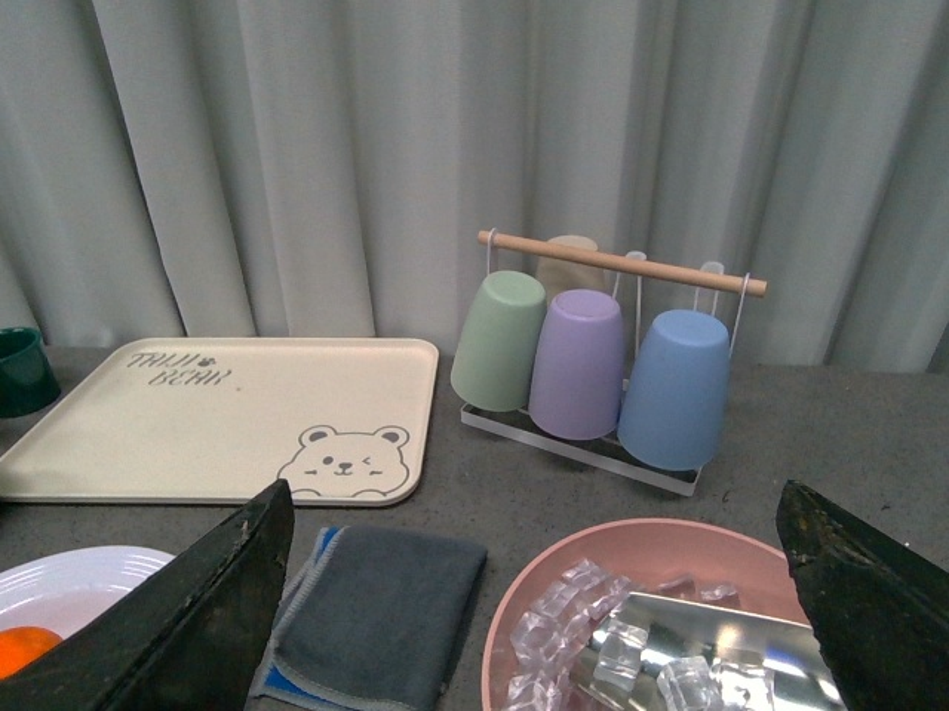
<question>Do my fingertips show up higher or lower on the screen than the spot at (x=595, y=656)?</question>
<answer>Higher</answer>
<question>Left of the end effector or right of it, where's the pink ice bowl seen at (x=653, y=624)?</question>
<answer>Right</answer>
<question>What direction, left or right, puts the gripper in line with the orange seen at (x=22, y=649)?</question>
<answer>Left</answer>
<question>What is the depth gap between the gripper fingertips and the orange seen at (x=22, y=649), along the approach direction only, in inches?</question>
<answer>5.2in</answer>
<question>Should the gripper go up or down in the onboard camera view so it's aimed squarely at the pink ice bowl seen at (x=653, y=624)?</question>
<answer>Down</answer>
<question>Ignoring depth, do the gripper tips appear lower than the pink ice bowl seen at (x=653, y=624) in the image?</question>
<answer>No</answer>
